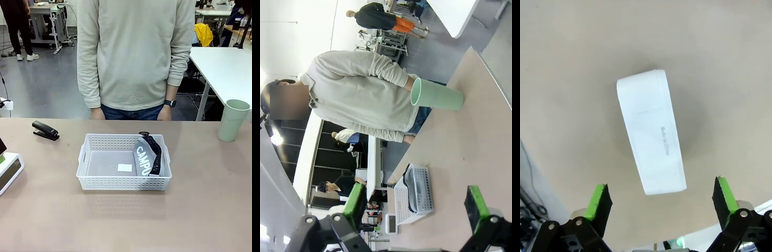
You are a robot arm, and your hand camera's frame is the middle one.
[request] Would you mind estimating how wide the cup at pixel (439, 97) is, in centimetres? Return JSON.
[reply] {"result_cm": 7}
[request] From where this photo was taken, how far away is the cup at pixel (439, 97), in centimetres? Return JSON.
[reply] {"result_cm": 56}
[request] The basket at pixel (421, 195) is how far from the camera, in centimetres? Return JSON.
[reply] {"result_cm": 70}
